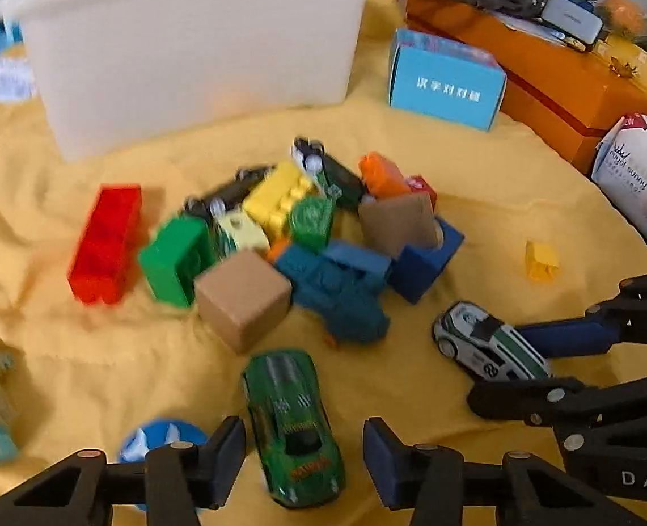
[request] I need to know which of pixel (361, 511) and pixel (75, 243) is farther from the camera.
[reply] Pixel (75, 243)
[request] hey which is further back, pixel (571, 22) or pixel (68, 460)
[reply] Pixel (571, 22)
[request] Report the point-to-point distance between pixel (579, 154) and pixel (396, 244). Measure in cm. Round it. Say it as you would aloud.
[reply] Twenty-six centimetres
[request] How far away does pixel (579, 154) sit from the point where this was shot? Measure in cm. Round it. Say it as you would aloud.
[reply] Thirty-three centimetres
